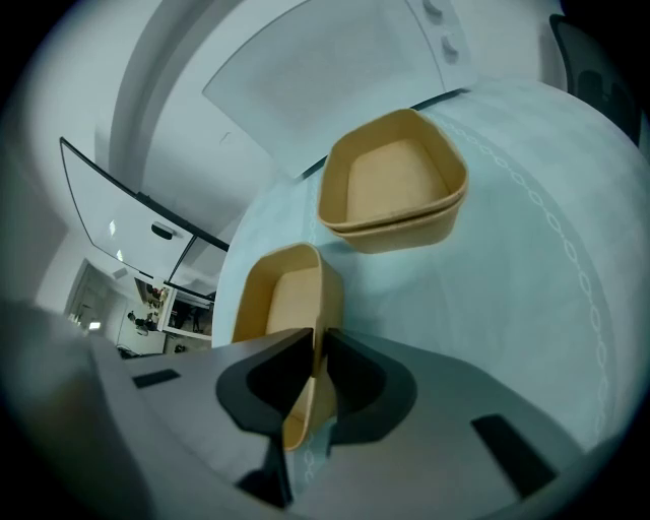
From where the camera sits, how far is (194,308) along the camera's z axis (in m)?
2.37

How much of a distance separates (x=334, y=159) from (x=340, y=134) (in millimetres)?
118

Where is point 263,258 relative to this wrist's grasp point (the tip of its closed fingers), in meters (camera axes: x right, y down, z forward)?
(-0.061, -0.051, 0.058)

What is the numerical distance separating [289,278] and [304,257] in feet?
0.13

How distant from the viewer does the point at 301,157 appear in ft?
0.87

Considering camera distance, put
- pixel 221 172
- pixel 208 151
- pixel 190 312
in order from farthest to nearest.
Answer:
pixel 190 312 > pixel 221 172 > pixel 208 151

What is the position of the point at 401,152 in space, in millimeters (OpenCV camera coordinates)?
(95, -128, 157)

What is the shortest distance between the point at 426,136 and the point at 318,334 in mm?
215

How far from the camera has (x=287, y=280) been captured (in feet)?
0.58

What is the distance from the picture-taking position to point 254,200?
0.48 m

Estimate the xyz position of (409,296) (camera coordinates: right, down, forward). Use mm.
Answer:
(65, 30, 106)

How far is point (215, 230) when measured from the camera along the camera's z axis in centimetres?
102.6

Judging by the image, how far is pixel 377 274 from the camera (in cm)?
13.0

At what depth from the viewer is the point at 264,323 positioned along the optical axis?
0.547 ft

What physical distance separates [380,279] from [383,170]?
13.1cm

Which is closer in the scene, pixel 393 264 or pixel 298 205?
pixel 393 264

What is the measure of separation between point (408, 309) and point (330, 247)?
4.17 inches

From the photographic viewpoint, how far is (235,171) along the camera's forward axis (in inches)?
25.71

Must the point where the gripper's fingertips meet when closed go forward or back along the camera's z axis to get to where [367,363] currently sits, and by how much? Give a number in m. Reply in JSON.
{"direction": "back", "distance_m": 0.042}

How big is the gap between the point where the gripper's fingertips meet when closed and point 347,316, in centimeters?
3.6

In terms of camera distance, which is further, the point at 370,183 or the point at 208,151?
the point at 208,151

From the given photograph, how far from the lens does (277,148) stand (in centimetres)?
24.4

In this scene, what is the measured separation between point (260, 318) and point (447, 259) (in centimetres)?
19.5

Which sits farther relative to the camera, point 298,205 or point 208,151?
point 208,151

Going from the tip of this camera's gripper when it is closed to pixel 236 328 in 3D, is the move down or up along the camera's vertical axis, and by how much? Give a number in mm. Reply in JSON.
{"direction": "down", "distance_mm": 27}

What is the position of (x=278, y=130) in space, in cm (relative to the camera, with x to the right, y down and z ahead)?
(-7.9, -22.0, 21.7)

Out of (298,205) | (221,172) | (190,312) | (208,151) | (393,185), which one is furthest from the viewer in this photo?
(190,312)
